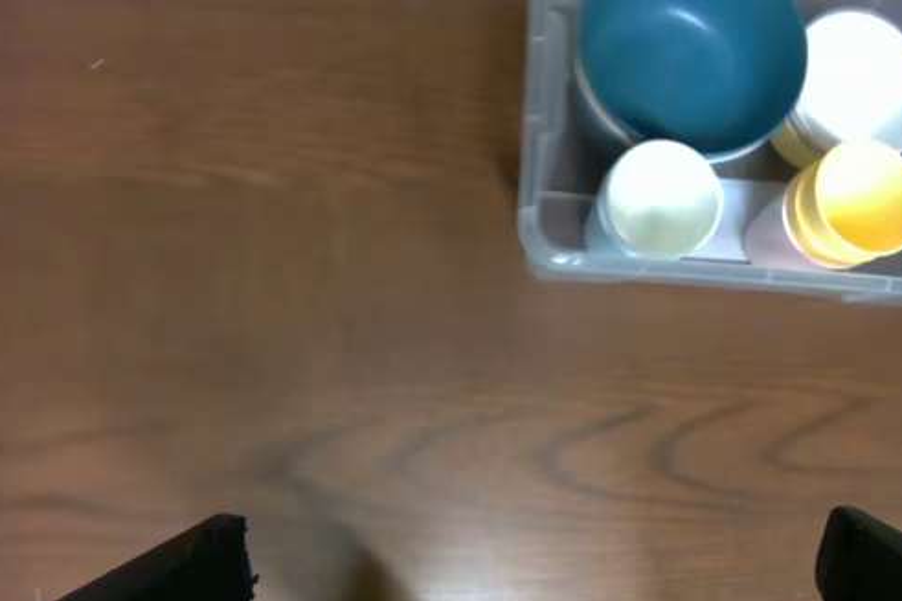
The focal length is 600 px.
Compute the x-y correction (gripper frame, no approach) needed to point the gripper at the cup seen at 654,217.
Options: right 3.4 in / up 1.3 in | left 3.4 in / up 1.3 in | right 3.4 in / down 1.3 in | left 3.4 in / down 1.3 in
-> right 3.4 in / down 1.3 in
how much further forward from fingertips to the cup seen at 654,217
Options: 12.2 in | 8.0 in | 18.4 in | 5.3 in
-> 12.2 in
